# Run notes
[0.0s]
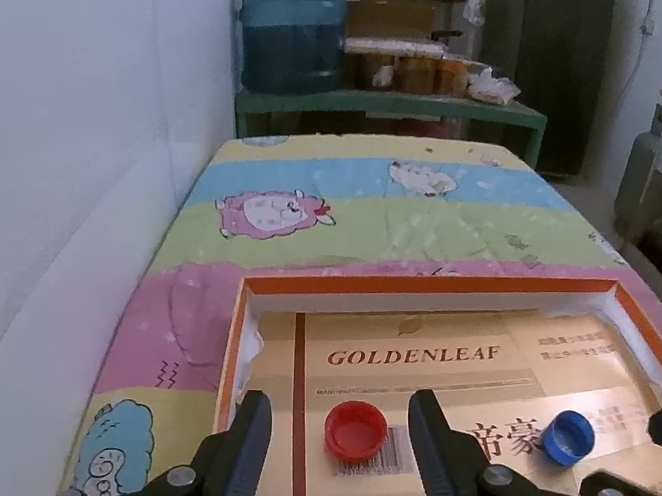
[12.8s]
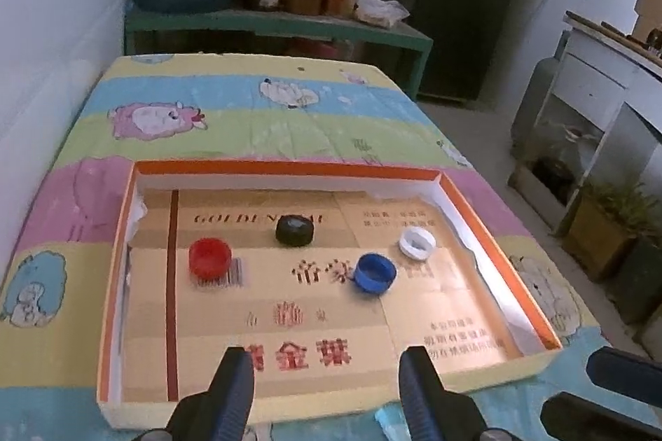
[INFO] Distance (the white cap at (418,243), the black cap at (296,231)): 106 millimeters
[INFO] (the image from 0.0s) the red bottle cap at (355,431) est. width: 31 millimeters
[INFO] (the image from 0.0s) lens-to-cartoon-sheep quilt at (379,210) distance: 403 millimeters
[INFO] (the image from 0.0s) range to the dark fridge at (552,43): 1449 millimeters
